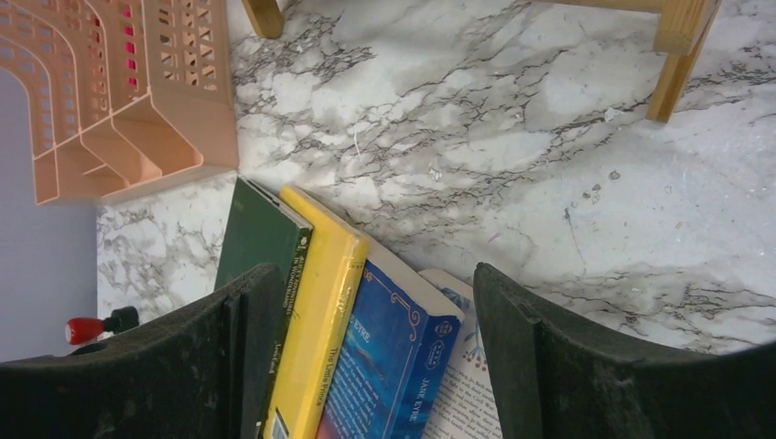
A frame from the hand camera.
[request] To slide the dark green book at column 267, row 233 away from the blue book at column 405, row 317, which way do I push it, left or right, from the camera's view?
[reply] left
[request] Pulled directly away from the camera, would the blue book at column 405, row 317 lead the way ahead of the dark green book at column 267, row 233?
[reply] no
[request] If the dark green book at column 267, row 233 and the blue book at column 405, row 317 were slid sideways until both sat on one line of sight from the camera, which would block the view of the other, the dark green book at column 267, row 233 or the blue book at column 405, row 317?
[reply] the blue book
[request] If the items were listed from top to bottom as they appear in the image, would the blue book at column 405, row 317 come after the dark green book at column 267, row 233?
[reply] yes
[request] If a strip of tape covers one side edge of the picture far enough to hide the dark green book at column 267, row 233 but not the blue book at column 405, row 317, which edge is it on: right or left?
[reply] left
